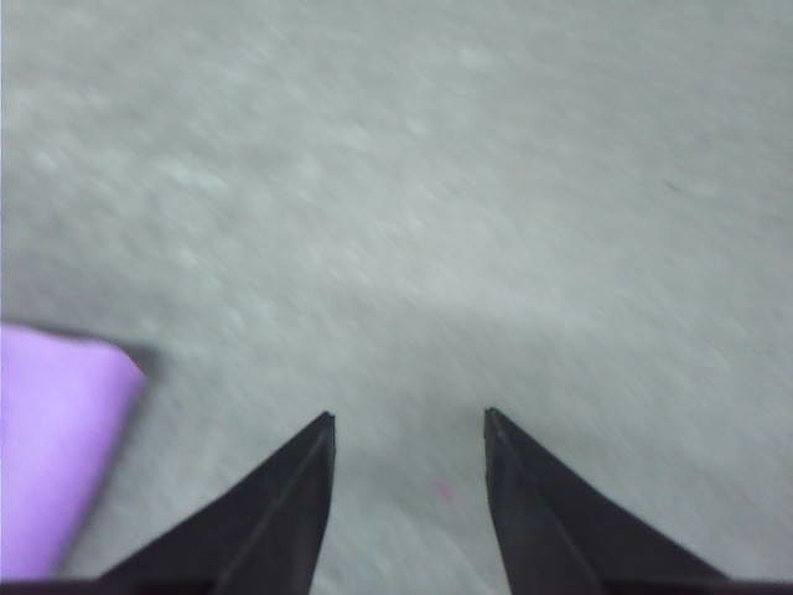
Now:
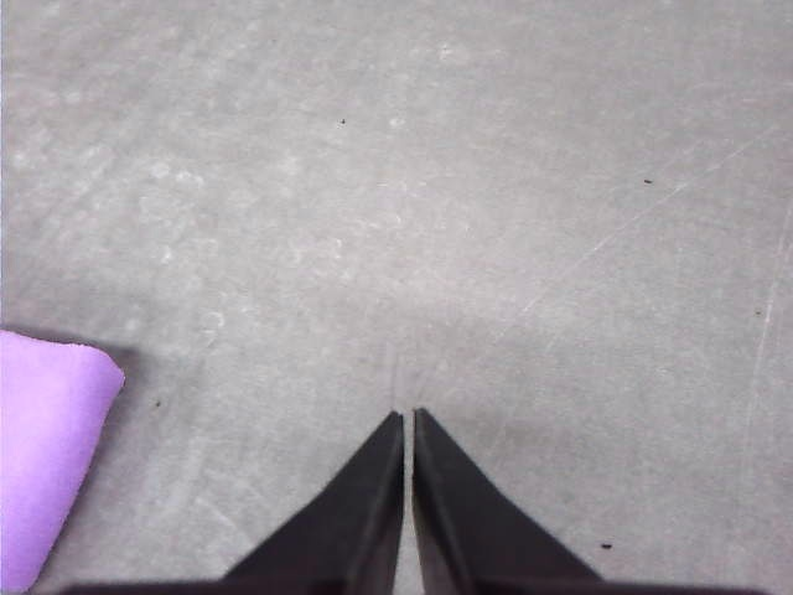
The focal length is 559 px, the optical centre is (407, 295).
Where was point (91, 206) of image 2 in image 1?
[111, 207]
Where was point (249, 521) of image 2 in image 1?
hidden
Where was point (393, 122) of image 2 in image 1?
[413, 125]
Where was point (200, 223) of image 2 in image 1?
[219, 225]
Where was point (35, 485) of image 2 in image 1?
[53, 481]
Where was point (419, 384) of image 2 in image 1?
[435, 385]
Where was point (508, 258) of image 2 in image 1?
[527, 262]
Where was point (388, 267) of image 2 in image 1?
[405, 269]
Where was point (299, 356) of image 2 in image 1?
[315, 357]
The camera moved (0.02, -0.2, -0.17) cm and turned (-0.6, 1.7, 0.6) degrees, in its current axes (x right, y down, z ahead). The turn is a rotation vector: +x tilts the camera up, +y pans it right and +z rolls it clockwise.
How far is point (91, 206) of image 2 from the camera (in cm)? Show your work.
Same point in image 1: (111, 207)
Lens distortion: small
Corrected for the turn = (111, 207) rotated by (0.6, -1.7, -0.6) degrees = (88, 203)
Shift in x = 88 - 91 = -3 px, too small to triangulate
Depth by eye ≈ 38.7 cm
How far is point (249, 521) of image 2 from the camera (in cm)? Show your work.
Same point in image 1: hidden, so can't triangulate
Depth by eye ≈ 28.5 cm
